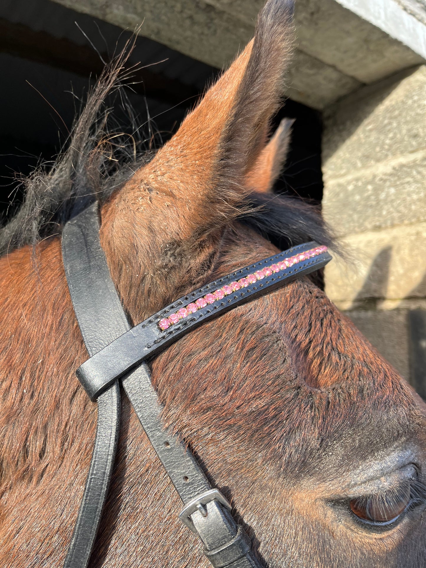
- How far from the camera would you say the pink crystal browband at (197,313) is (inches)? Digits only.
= 11.7
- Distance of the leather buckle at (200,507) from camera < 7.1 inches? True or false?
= false
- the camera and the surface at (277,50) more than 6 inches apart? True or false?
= true
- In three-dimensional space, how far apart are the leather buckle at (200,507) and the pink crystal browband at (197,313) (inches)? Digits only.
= 4.3
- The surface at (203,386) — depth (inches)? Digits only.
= 11.5
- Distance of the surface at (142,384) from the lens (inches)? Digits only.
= 11.4
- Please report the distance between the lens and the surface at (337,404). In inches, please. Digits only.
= 11.6
